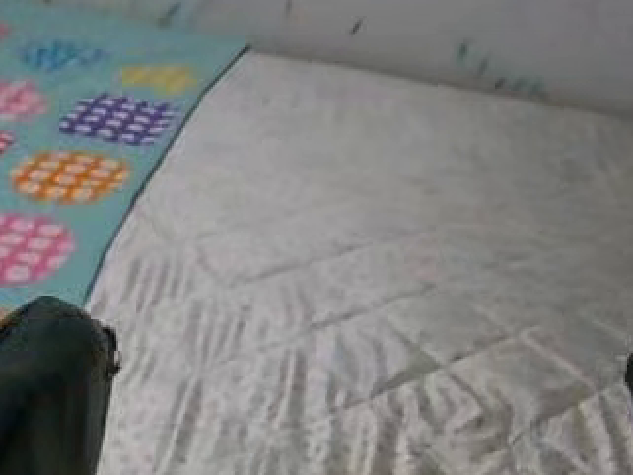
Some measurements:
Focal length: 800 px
Prompt: Estimate the distance from the camera to point (484, 93).
Response: 131.8 cm.

Prompt: Estimate the distance from the camera to point (600, 302).
Response: 81.1 cm.

Prompt: Estimate the distance from the camera to point (172, 397).
Response: 60.6 cm.

Prompt: Estimate the distance from the camera to point (215, 77).
Response: 120.2 cm.

Prompt: Estimate the distance from the camera to point (180, 434).
Response: 57.1 cm.

Prompt: Estimate the distance from the camera to point (140, 66).
Response: 118.7 cm.

